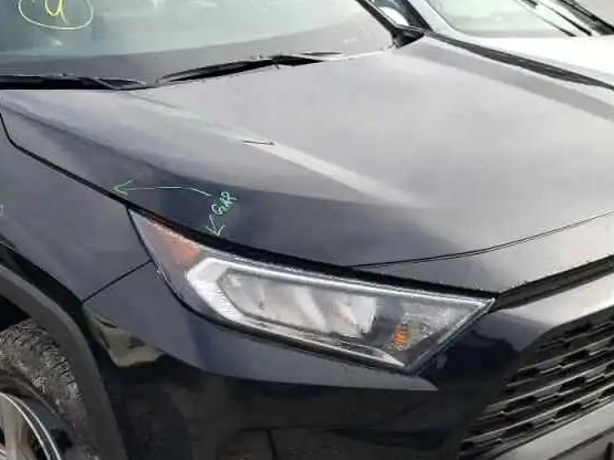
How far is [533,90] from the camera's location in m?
2.84

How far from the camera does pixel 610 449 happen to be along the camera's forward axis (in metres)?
2.09

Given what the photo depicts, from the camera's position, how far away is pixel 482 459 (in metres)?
1.91

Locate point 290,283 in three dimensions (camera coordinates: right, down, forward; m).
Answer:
(-0.03, 0.10, 1.88)

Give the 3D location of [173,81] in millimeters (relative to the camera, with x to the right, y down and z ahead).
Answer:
(-337, -374, 2589)

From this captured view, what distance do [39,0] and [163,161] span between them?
94 centimetres

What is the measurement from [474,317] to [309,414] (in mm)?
340

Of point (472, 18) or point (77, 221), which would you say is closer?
point (77, 221)

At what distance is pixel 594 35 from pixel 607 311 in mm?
4017

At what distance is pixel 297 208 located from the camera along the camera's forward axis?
1.98 m

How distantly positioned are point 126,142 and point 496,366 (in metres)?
0.87

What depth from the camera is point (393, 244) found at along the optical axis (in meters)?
1.93

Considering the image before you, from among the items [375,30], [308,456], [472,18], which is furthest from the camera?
[472,18]

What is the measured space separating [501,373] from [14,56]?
4.74 ft

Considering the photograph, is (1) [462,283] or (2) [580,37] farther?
(2) [580,37]

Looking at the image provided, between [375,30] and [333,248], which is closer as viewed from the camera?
[333,248]

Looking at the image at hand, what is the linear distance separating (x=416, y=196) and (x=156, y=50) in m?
0.98

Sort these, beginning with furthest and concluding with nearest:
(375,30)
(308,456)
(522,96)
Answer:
(375,30) > (522,96) > (308,456)

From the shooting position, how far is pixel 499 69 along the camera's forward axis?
305 centimetres

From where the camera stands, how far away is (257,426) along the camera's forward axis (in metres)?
1.81

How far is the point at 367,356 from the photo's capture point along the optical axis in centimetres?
185

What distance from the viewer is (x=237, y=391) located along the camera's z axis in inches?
71.1

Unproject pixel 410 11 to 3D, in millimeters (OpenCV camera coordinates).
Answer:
(527, -1126, 5458)
